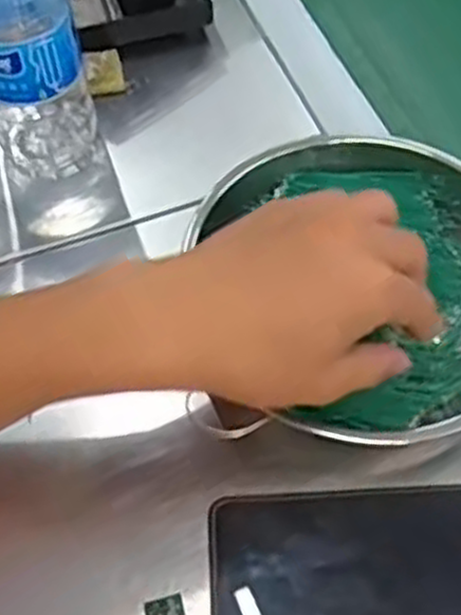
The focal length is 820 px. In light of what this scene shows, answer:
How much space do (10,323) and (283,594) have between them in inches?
6.65

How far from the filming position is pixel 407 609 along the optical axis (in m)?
0.367

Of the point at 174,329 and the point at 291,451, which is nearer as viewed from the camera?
the point at 174,329

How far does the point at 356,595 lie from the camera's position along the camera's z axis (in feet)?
1.215

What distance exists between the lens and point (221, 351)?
33.3cm

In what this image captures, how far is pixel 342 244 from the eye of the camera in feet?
1.147

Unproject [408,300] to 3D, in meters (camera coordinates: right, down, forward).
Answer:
(0.076, -0.003, 0.349)

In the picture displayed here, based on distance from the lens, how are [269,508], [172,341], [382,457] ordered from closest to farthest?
[172,341]
[269,508]
[382,457]

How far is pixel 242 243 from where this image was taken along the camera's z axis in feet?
1.174

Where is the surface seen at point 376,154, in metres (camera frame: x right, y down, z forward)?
(0.086, -0.090, 0.480)

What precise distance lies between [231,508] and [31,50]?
0.837 feet

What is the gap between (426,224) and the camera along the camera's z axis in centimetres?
47.1

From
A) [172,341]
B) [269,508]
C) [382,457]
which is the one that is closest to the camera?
[172,341]

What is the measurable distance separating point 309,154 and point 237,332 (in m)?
0.182

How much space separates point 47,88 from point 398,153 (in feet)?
0.670

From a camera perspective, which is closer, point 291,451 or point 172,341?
point 172,341

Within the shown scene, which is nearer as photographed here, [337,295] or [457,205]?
[337,295]

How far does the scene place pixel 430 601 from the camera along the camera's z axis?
1.209ft

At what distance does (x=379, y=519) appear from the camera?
38.9 centimetres

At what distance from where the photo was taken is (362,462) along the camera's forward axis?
1.486 ft

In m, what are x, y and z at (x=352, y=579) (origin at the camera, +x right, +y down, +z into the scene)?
(0.055, 0.122, 0.374)

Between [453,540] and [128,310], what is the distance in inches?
7.32

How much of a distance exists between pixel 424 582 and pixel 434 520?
29mm
